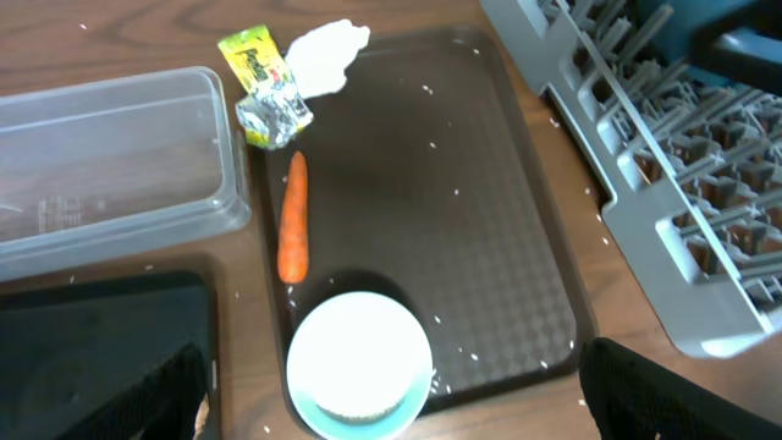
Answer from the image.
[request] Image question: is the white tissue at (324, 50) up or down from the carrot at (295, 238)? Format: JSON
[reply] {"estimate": "up"}
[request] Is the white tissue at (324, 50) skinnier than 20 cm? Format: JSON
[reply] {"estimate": true}
